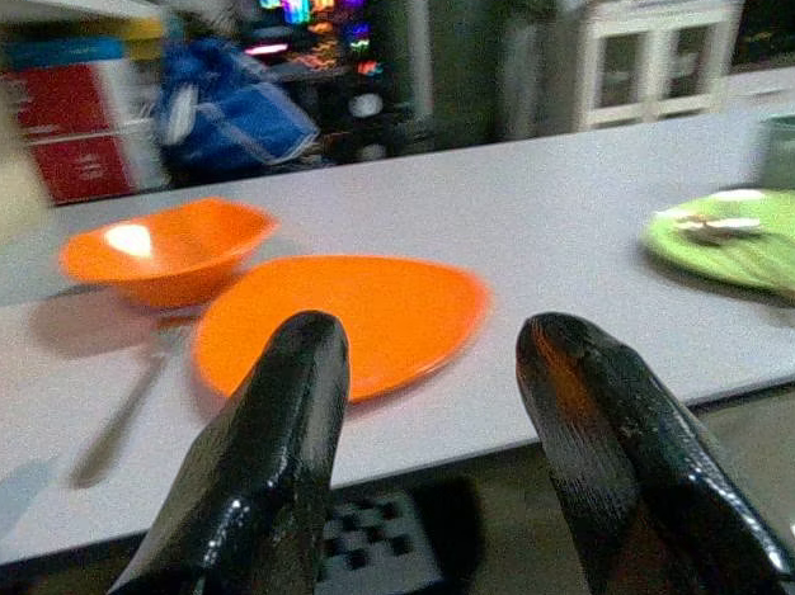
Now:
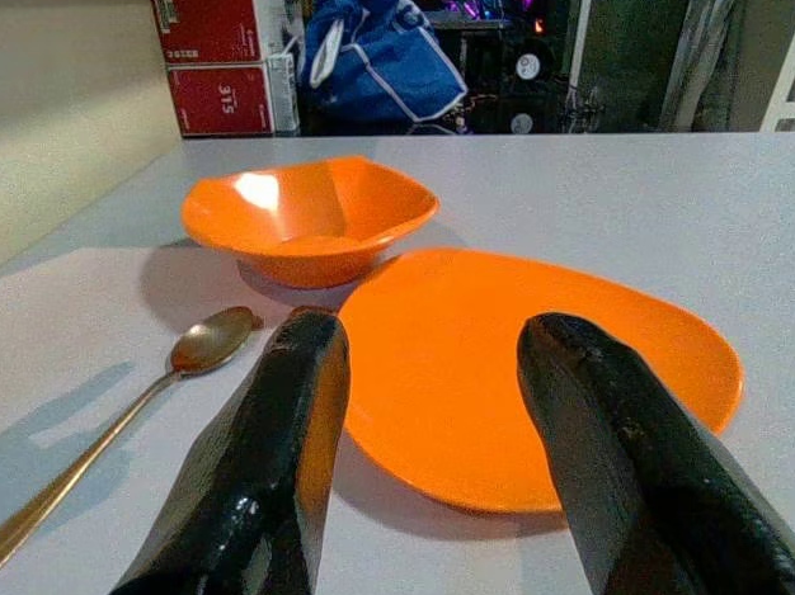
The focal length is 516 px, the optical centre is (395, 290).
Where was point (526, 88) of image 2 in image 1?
[373, 122]
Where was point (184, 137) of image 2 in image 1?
[54, 205]
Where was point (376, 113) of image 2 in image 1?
[235, 160]
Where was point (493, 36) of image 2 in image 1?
[333, 82]
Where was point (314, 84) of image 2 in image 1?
[175, 142]
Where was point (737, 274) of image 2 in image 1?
[504, 240]
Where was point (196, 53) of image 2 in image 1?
[53, 128]
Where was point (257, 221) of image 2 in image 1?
[129, 259]
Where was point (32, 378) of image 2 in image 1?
out of view
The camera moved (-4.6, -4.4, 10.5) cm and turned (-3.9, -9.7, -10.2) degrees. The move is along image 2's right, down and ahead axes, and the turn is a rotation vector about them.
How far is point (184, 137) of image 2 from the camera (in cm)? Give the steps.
Match in image 1: (54, 205)
Lens distortion: small
Without the rotation = (54, 205) rotated by (3.9, 9.7, 10.2) degrees = (184, 130)
Shift in y = 130 - 137 = -7 px, too small to triangulate
Depth ~ 83.0 cm
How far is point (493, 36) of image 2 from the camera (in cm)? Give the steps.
Match in image 1: (333, 82)
Lens distortion: small
Without the rotation = (333, 82) rotated by (3.9, 9.7, 10.2) degrees = (462, 40)
Shift in x = 462 - 493 = -31 px
Pixels from centre = 462 - 395 = 67 px
Depth = (focal length * move right - pixels from centre * move ahead) / shift = (516 * (-4.6) - 67 * 10.5) / (-31) = (-2373.6 - 703.5) / (-31) = -3077.1 / (-31) = 99.3 cm
